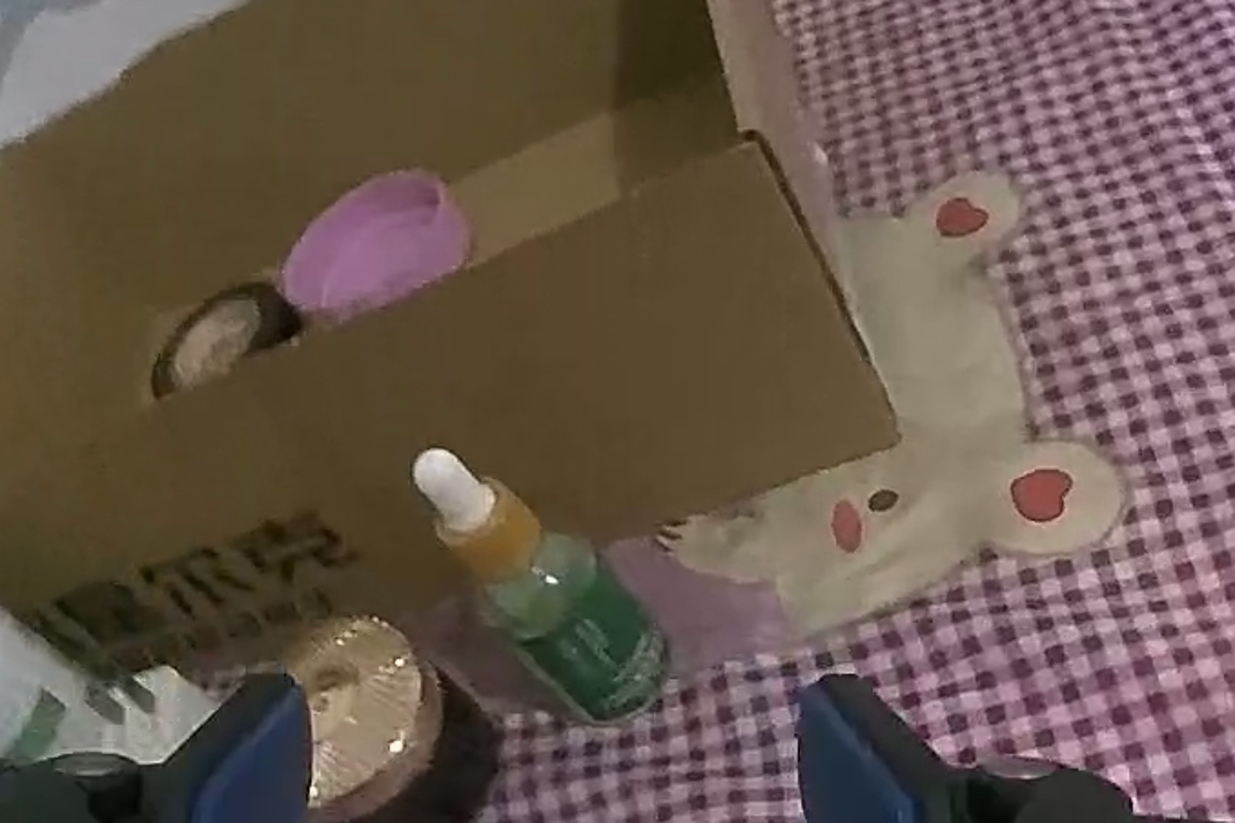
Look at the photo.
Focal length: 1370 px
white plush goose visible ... no
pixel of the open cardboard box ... [569, 416]
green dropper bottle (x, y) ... [560, 601]
